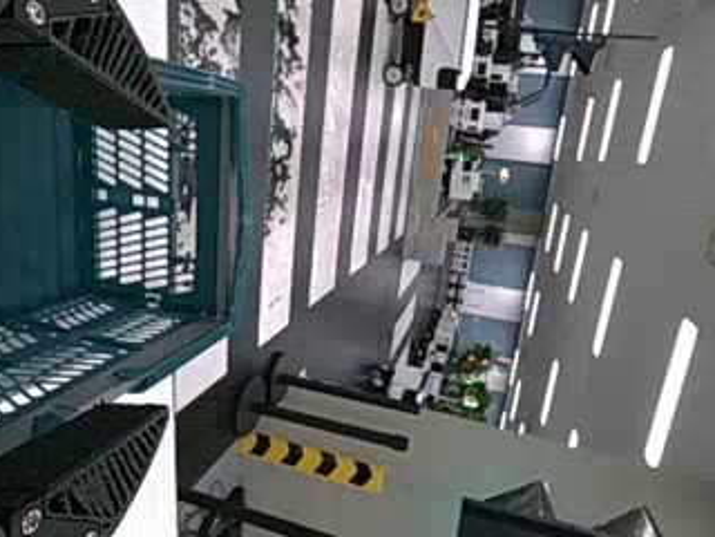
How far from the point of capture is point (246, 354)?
252.2cm

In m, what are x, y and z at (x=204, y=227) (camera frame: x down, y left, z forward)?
(-0.033, 0.124, 0.389)

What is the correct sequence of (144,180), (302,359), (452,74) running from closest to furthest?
(144,180) → (302,359) → (452,74)

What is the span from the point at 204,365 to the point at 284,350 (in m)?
0.959

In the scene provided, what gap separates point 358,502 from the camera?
2.495m

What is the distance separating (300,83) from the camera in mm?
2549

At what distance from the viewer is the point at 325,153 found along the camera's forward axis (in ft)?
10.045

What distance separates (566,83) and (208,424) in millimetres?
13726

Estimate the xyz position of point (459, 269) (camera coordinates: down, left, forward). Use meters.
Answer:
(0.032, -2.969, 14.268)

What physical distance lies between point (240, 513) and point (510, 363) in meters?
13.467

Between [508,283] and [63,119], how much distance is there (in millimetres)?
14974

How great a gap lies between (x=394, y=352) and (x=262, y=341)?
5065 millimetres

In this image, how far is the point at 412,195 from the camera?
252.71 inches

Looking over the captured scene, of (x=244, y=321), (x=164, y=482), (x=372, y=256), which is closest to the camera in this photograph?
(x=164, y=482)

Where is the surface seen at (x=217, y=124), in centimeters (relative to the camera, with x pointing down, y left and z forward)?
(-10.7, 10.4, 35.7)

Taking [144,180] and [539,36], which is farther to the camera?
[539,36]

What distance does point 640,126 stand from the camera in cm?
593.7

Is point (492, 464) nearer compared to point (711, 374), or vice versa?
point (492, 464)

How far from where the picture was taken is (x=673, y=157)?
4.648 meters

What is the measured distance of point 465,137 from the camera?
994.6 centimetres

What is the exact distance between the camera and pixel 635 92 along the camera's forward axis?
642.7 cm

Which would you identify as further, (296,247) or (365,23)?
(365,23)

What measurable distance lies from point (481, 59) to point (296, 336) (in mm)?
6890
